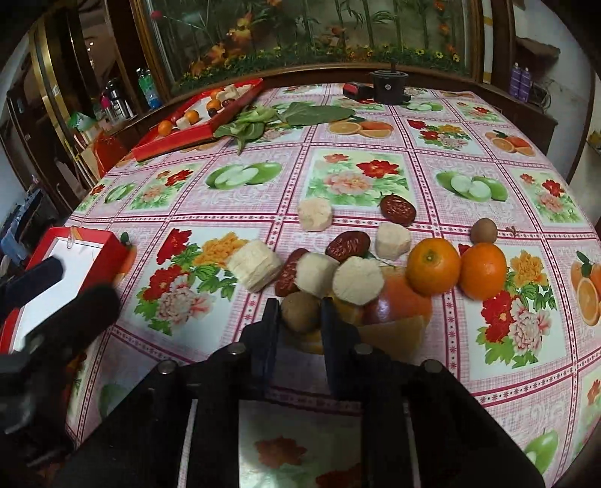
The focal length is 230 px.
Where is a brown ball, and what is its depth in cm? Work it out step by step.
Position in the image: (299, 307)
Edge pixels: (300, 291), (300, 333)
Size in pixels = 333 - 291 = 42 px
Physical size ≈ 2.0 cm
Depth = focal length · physical size / size in pixels = 230 · 2.0 / 42 = 11.0 cm
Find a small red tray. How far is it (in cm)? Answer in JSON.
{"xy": [153, 144], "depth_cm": 27.6}
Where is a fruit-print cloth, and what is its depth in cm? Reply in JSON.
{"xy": [195, 312], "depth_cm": 12.0}
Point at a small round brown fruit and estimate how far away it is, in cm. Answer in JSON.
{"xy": [483, 231], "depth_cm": 10.7}
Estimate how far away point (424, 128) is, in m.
0.22
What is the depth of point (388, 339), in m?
0.10
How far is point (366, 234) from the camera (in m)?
0.12
